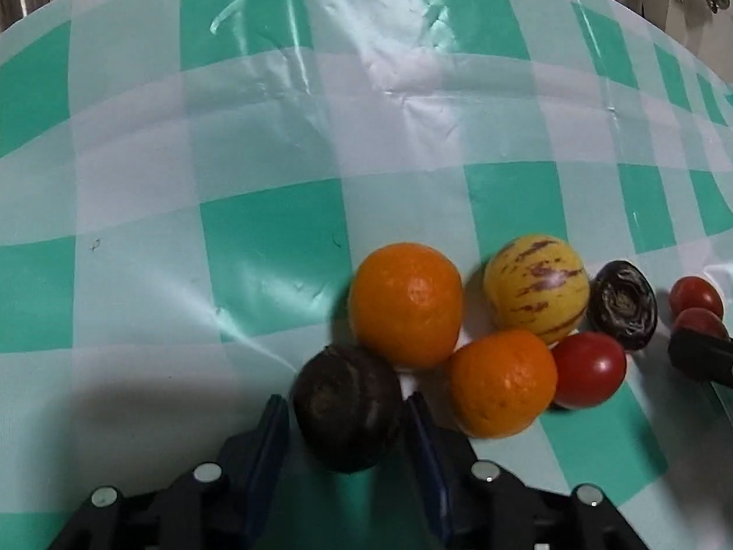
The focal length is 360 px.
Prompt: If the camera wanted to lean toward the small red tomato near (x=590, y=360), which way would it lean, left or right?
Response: right

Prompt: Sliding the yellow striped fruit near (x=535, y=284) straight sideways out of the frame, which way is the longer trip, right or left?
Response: left

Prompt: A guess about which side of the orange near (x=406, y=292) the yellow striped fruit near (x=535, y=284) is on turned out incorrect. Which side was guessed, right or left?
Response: left

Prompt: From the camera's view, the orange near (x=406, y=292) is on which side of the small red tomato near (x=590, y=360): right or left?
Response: left

